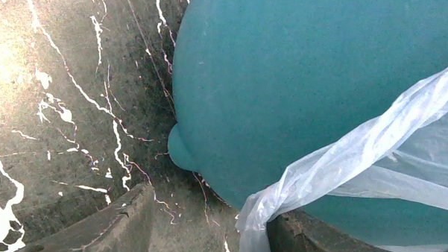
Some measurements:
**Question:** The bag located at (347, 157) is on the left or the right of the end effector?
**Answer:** right

